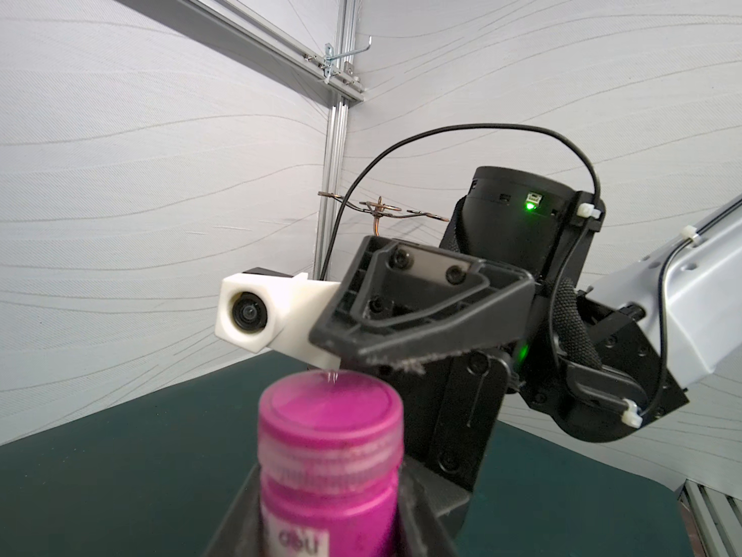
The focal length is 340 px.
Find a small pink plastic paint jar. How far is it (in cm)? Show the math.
Position in the image: (331, 415)
Edge pixels: (260, 488), (397, 488)
Apparent size = 397 - 260 = 137 px
Physical size ≈ 3.1 cm
Distance = focal length · physical size / apparent size = 340 · 3.1 / 137 = 7.7 cm
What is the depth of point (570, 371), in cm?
16.5
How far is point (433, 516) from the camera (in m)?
0.08
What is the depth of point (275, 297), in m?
0.14
